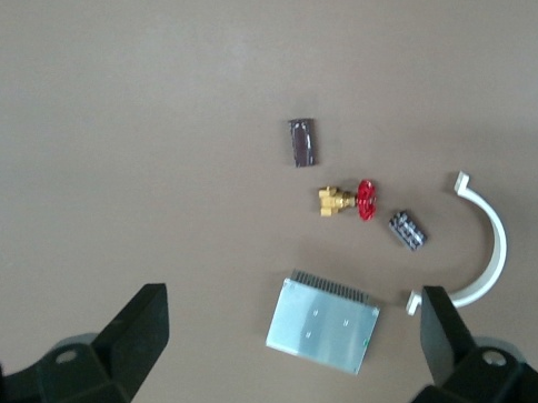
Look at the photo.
[request] the grey metal box at column 324, row 322 how wide
Roughly is fine.
[reply] 13 cm
[request] Camera distance of the grey metal box at column 324, row 322? Roughly is fine.
[reply] 57 cm
